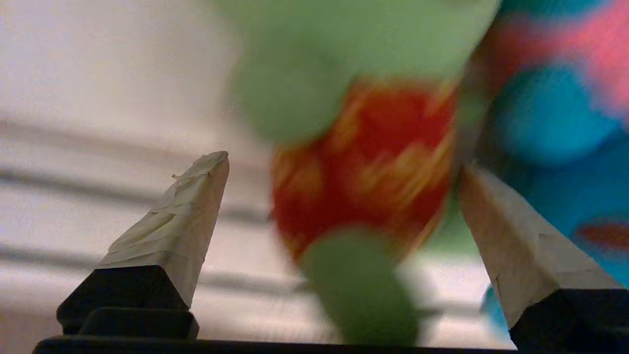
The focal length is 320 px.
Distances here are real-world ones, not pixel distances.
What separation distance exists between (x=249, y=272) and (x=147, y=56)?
0.415 feet

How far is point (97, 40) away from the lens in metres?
0.151

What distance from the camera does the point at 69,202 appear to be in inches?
6.85

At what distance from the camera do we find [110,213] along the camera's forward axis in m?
0.178

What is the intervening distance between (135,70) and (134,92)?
0.011 metres

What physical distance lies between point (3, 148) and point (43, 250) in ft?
0.188

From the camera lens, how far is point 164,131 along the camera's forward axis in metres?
0.170

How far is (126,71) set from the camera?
0.158m

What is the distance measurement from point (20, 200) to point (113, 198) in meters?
0.047

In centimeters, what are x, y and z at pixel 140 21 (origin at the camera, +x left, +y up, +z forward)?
(8.2, 7.4, 14.8)

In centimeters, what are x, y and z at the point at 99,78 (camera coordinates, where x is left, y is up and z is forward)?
(10.9, 5.1, 15.9)

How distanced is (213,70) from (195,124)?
0.030 metres

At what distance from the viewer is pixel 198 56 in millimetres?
155

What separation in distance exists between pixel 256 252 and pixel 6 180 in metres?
0.137

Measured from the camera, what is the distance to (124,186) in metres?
0.176

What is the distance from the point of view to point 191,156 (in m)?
0.173

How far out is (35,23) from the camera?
0.483 ft

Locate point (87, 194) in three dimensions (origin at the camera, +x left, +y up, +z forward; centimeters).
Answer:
(12.7, -0.7, 17.5)
